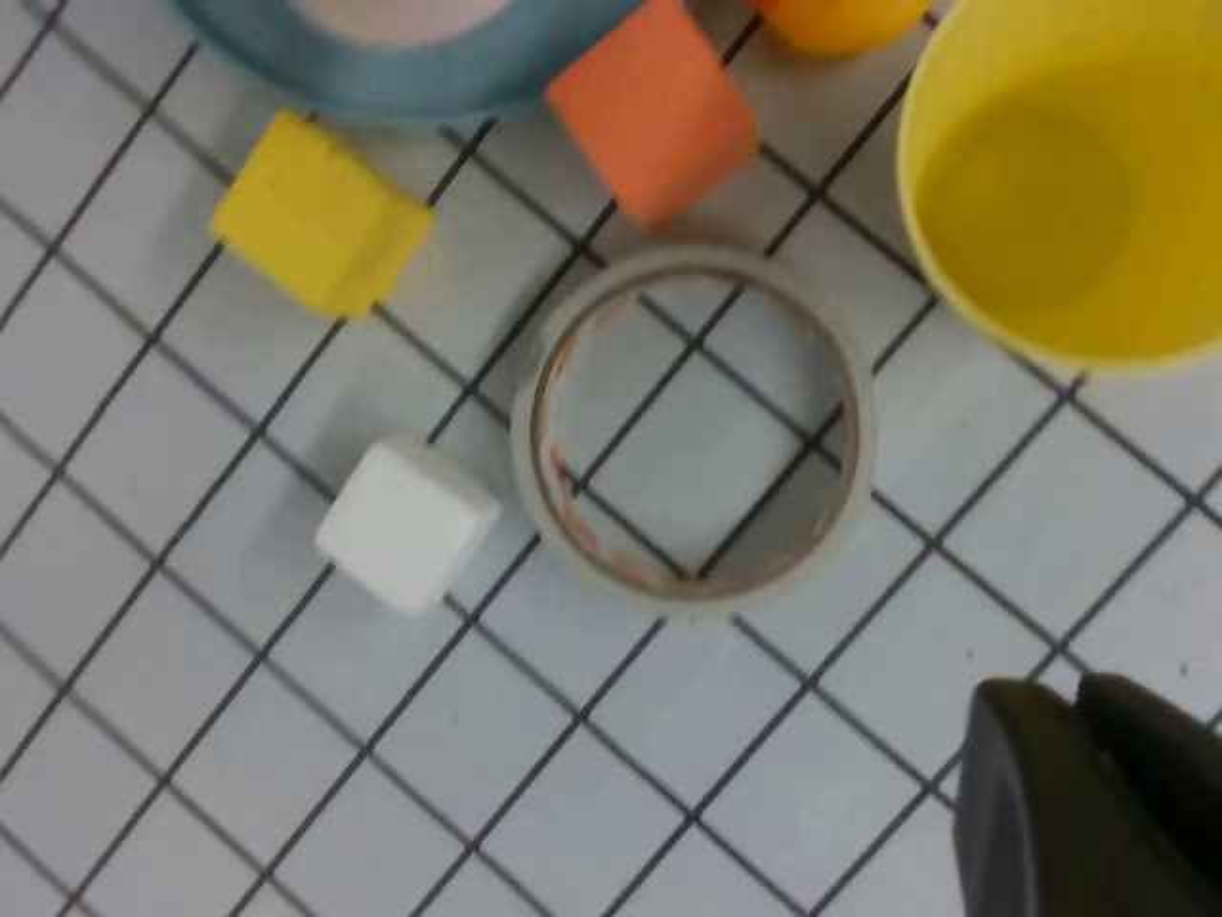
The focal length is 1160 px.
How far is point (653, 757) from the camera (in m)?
0.314
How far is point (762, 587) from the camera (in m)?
0.301
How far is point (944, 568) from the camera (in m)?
0.300
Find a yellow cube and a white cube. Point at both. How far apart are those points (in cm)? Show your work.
Yellow cube: at (323, 213), depth ≈ 29.1 cm
White cube: at (403, 524), depth ≈ 29.9 cm
Difference across the image ≈ 8.0 cm
Depth difference = 29.9 - 29.1 = 0.8 cm
Total distance = sqrt(difference across the image^2 + depth difference^2) = sqrt(8.0^2 + 0.8^2) = 8.0 cm
